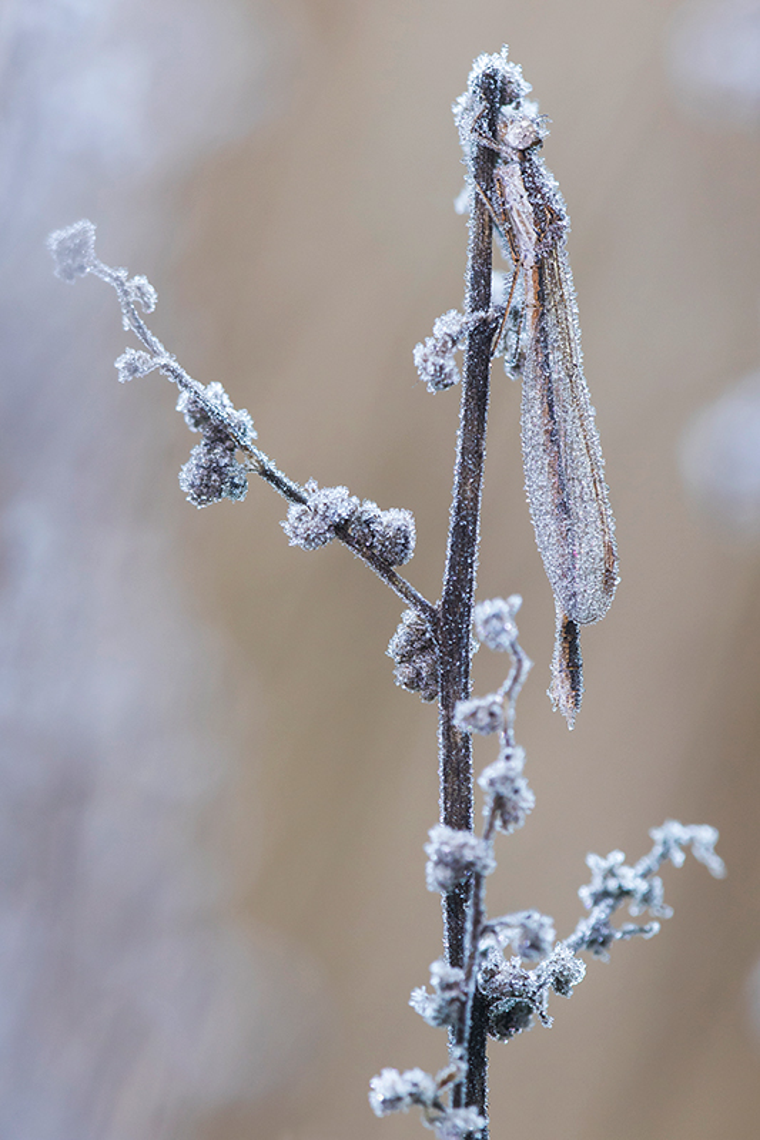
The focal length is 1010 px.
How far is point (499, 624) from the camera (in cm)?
4.5
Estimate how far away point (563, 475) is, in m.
0.061
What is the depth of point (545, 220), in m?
0.060
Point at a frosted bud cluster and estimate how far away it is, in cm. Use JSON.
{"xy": [355, 520], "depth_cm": 5.4}
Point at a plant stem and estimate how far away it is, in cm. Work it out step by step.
Location: (466, 570)
Opposite edges: (459, 1105), (488, 71)
Size in the image = sqrt((488 - 459)^2 + (1105 - 71)^2) = 1034 px
True size ≈ 5.5 cm
Depth = focal length * true size / size in the image = 1010 * 5.5 / 1034 = 5.4 cm
